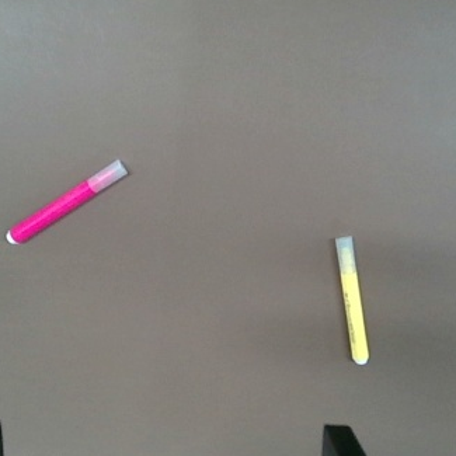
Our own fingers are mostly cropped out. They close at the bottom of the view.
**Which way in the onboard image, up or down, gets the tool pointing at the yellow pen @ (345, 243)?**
up

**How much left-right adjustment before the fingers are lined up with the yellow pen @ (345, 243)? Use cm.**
right: 15.1

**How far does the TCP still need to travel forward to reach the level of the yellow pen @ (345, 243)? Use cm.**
36.4

